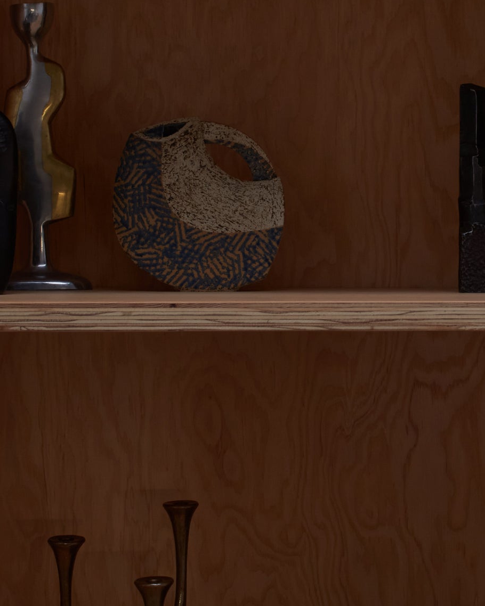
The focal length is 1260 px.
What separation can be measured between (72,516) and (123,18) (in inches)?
21.2

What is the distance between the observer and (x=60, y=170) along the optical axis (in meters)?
1.28

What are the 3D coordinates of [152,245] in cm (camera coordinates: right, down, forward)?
(-9, -6, 127)

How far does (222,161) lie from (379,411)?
0.32 m

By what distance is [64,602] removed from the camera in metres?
1.25

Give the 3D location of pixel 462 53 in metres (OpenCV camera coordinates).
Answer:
(0.24, -0.27, 1.35)

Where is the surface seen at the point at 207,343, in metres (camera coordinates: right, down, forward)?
(-0.04, 0.04, 1.38)

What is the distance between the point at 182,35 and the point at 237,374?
1.22ft

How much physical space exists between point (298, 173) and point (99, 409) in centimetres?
33

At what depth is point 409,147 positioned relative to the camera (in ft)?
4.46

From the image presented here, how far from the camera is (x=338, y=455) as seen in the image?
1.38 m

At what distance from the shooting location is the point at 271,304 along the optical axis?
1.06 m

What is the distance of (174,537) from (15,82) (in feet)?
1.67

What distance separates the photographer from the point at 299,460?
4.53 ft

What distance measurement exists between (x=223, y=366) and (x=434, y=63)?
1.32 ft

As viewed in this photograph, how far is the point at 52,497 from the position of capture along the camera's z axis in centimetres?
139

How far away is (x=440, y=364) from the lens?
4.47ft

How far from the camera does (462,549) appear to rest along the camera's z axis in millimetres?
1380
